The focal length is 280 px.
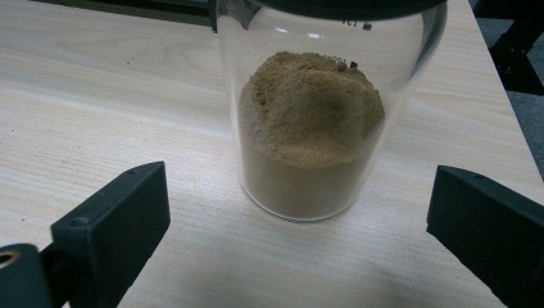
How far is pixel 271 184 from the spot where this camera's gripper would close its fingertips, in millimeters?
29

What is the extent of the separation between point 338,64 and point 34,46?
32.6cm

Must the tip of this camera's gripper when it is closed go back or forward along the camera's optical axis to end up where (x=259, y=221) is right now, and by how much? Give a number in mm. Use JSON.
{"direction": "forward", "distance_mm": 47}

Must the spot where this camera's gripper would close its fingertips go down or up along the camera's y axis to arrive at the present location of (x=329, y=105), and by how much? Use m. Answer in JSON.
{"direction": "up", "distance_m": 0.023}

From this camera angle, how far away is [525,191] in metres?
0.18

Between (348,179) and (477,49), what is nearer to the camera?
(348,179)

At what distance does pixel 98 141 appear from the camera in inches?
7.72

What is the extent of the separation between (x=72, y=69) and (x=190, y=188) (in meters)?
0.18

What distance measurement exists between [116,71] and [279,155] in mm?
210

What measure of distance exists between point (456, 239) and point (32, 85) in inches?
12.25

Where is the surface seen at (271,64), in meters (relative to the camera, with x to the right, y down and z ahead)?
(0.000, -0.029, 0.090)

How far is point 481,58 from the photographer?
278 mm

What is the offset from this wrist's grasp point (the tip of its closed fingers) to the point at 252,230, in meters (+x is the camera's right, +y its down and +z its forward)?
(-0.020, 0.036, 0.044)

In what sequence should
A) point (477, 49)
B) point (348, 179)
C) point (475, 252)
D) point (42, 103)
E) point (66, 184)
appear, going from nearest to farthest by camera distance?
point (475, 252) < point (348, 179) < point (66, 184) < point (42, 103) < point (477, 49)

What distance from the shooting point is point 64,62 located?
0.26 meters

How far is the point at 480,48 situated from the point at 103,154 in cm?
36.6

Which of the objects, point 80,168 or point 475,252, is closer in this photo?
point 475,252

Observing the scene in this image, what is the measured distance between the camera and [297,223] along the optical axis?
0.16 meters

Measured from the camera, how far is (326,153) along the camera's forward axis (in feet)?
0.36

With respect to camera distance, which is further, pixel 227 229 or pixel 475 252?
pixel 227 229

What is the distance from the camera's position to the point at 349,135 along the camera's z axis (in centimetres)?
10.4

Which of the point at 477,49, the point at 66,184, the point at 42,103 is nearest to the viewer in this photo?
the point at 66,184

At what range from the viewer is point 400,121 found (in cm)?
21.6

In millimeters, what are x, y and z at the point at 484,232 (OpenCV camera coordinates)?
(58, 22, 76)

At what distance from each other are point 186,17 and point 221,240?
0.905 ft

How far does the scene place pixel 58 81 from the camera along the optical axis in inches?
9.41

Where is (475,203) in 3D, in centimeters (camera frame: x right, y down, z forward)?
(5.7, 1.4, 7.8)
